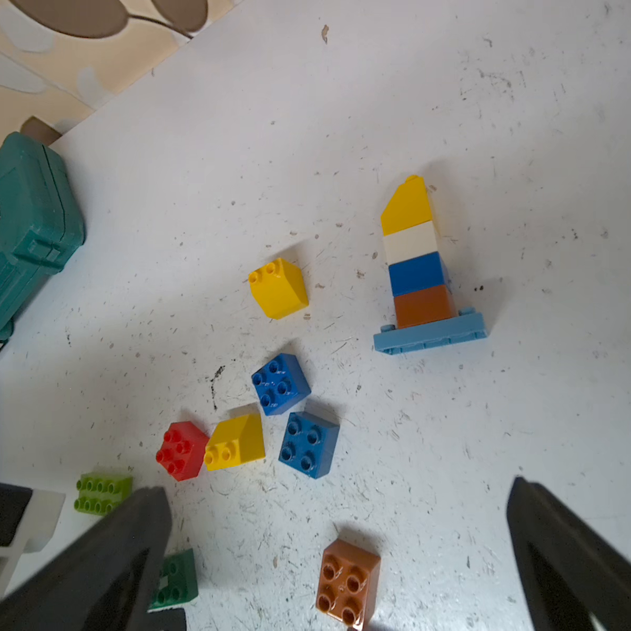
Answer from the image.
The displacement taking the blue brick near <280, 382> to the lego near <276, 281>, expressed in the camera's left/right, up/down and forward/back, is 0.4 centimeters left, 6.8 centimeters up and 1.2 centimeters forward.
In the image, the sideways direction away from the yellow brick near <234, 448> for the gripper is right.
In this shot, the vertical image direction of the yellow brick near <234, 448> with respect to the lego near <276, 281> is down.
